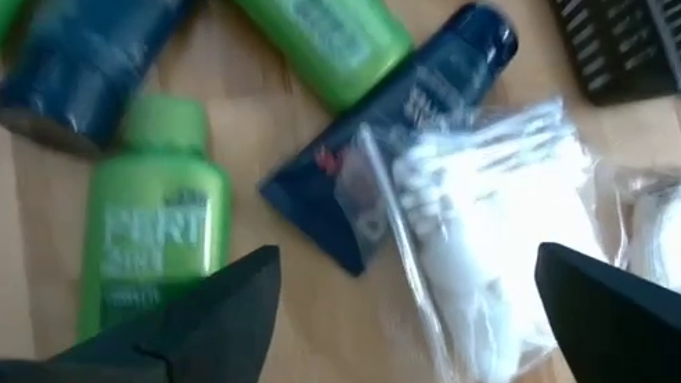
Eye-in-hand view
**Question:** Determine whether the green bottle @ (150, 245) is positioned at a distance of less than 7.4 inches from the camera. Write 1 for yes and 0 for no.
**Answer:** 1

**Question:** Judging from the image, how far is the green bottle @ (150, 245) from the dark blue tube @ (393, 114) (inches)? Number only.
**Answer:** 3.3

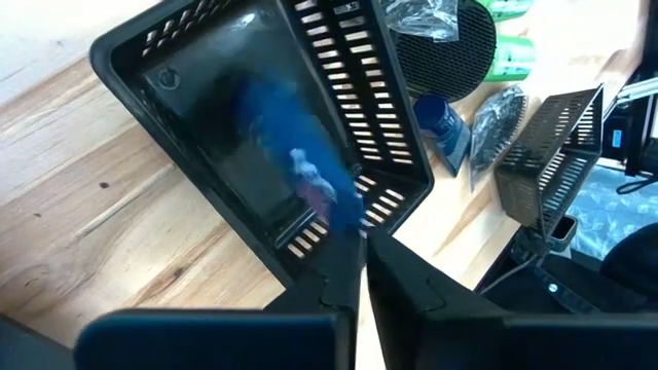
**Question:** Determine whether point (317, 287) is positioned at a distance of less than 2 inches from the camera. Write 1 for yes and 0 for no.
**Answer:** 0

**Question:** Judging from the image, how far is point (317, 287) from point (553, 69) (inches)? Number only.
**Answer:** 18.5

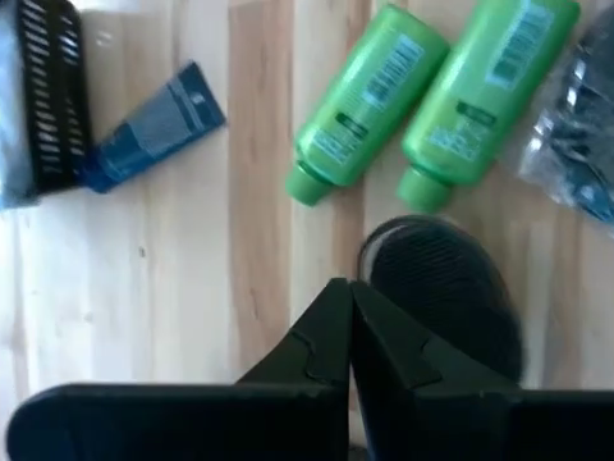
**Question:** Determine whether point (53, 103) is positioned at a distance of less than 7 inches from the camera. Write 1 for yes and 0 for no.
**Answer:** 0

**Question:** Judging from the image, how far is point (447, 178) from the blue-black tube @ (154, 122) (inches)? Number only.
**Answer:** 7.1

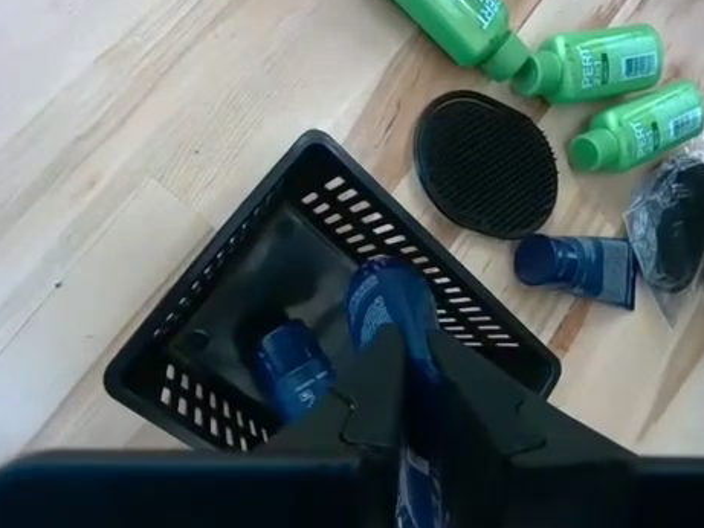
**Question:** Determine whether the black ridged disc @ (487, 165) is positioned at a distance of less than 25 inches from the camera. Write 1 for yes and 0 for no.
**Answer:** 1

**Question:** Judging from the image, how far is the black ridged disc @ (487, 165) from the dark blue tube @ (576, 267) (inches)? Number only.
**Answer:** 2.9

